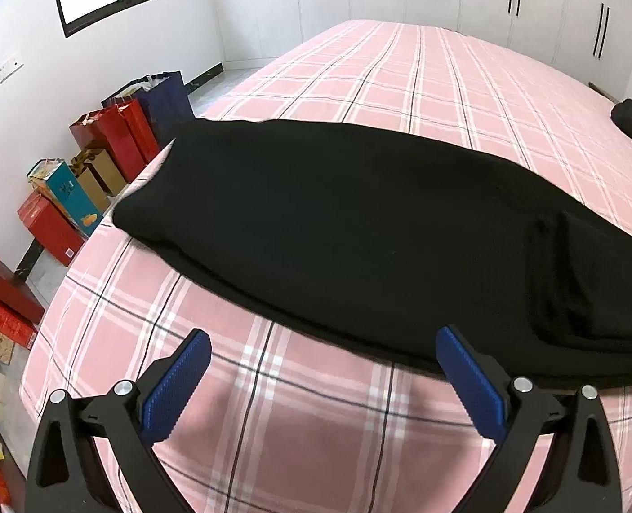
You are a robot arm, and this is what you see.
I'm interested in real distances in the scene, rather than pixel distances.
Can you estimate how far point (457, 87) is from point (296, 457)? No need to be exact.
597mm
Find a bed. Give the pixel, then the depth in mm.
(436, 72), 457mm
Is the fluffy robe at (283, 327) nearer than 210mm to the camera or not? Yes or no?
no fluffy robe in this image
